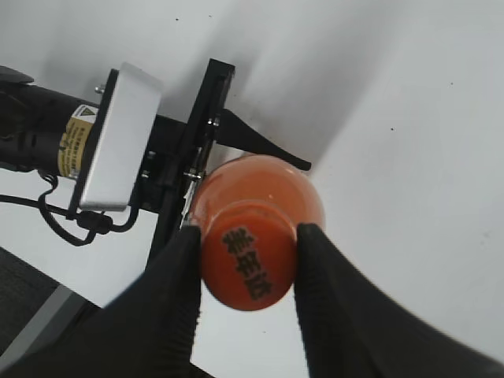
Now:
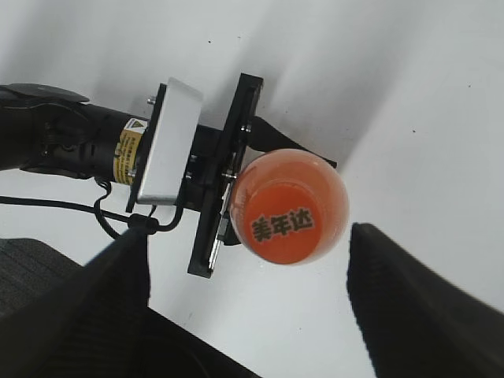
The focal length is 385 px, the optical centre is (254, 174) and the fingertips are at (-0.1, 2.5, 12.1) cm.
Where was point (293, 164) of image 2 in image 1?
[264, 177]
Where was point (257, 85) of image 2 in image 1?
[227, 73]
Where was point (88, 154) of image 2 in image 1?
[28, 145]
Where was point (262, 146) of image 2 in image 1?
[231, 142]
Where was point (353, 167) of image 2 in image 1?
[328, 164]
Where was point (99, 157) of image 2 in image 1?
[41, 148]
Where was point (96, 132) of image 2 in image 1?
[37, 120]
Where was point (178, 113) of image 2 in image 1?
[131, 107]
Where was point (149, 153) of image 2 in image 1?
[94, 152]
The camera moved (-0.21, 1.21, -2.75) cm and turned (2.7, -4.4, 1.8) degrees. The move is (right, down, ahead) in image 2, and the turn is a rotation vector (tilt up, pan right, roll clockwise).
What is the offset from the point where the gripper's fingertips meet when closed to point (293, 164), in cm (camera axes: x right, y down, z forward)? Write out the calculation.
In image 1: (264, 177)
Lens distortion: small
Corrected for the turn = (264, 177) rotated by (-2.7, 4.4, -1.8) degrees = (294, 194)
Shift in y = 194 − 164 = 30 px
Pixels from centre = 194 − 174 = 20 px
Depth = (focal length × move down − pixels from centre × move ahead) / shift = (385 × 1.21 − 20 × (-2.75)) / 30 = (465.85 − (-55)) / 30 = 520.85 / 30 = 17.4 cm
Right of the camera = (x − centre x) × depth / focal length = (293 − 254) × 17.4 / 385 = 1.8 cm
Down from the camera = (y − centre y) × depth / focal length = (164 − 174) × 17.4 / 385 = -0.5 cm
Offset = (right, down, depth) − fingertips = (1.8, -0.5, 17.4) − (-0.1, 2.5, 12.1) = (1.9, -3.0, 5.3) cm
If I closed now, would that point be between the fingertips? no
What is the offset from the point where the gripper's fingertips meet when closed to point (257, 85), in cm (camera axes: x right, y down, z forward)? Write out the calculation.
In image 1: (227, 73)
Lens distortion: small
Corrected for the turn = (227, 73) rotated by (-2.7, 4.4, -1.8) degrees = (254, 93)
Shift in y = 93 − 85 = 8 px, too small to triangulate
Estimated depth ≈ 29.5 cm
Right of the camera = (x − centre x) × depth / focal length = (257 − 254) × 29.5 / 385 = 0.2 cm
Down from the camera = (y − centre y) × depth / focal length = (85 − 174) × 29.5 / 385 = -6.8 cm
Offset = (right, down, depth) − fingertips = (0.2, -6.8, 29.5) − (-0.1, 2.5, 12.1) = (0.3, -9.3, 17.4) cm
If I closed now, would that point be between the fingertips? no
